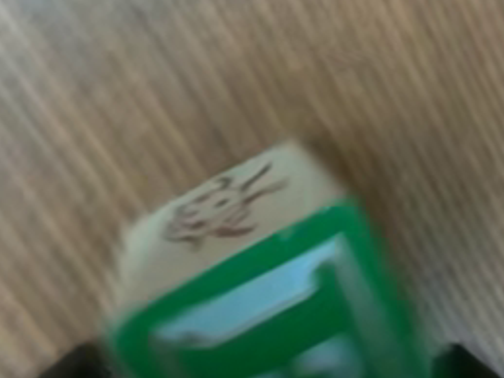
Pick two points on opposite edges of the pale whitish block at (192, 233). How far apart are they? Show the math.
Actual span: about 3.1 cm
Endpoints: (119, 272), (320, 165)
Apparent span = sqrt((320 - 119)^2 + (272 - 165)^2) = 228 px
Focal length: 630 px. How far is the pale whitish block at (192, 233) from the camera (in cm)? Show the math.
Depth = focal length * actual span / apparent span = 630 * 3.1 / 228 = 8.6 cm
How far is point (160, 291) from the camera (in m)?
0.074
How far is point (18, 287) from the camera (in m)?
0.094
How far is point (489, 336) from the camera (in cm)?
10.8
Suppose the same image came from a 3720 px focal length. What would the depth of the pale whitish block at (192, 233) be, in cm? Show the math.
Depth = focal length * actual span / apparent span = 3720 * 3.1 / 228 = 50.6 cm
